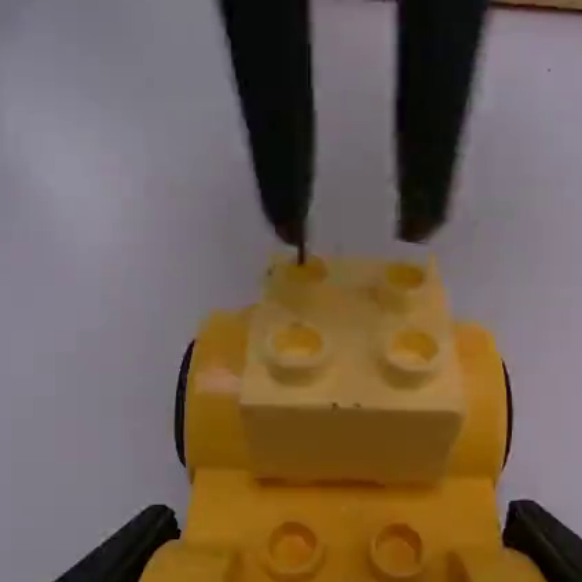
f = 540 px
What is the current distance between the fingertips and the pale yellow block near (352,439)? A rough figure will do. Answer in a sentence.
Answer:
From the end effector fingertips to the pale yellow block near (352,439) it is 2 cm.
